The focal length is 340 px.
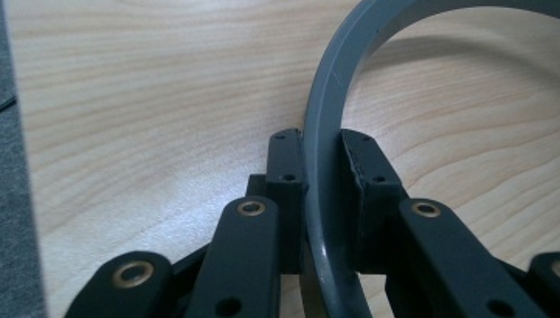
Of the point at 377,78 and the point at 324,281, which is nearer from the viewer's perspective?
the point at 324,281

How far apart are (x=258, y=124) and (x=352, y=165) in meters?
0.07

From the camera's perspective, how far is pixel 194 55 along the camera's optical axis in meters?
0.15

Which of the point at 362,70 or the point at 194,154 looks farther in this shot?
the point at 362,70

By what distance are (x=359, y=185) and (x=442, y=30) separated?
168 mm

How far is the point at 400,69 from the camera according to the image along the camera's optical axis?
17.6cm

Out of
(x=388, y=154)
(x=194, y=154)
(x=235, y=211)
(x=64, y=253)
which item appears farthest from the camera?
(x=388, y=154)

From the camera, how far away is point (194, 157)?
0.13 metres

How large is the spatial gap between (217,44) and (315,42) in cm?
4.9

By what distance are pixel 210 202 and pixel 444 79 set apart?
14.2 centimetres

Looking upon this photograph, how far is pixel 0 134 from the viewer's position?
28.63 inches

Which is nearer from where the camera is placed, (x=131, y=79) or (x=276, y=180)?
(x=276, y=180)

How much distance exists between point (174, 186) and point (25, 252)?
0.70 meters

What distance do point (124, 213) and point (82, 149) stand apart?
0.03 m

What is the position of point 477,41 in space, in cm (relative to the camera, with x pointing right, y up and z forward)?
(12.3, 7.4, 20.3)

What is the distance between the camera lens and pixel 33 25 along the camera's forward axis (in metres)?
0.14

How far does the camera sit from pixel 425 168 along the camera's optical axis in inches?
5.98

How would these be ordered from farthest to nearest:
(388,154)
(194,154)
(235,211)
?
(388,154) > (194,154) > (235,211)

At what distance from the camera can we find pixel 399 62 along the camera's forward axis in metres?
0.18

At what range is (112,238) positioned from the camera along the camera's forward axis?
111 millimetres

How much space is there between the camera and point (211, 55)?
5.96 inches

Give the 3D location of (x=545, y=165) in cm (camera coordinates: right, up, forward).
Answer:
(14.2, -0.3, 17.1)

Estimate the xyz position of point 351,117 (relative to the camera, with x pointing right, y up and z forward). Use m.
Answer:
(0.033, 0.019, 0.155)
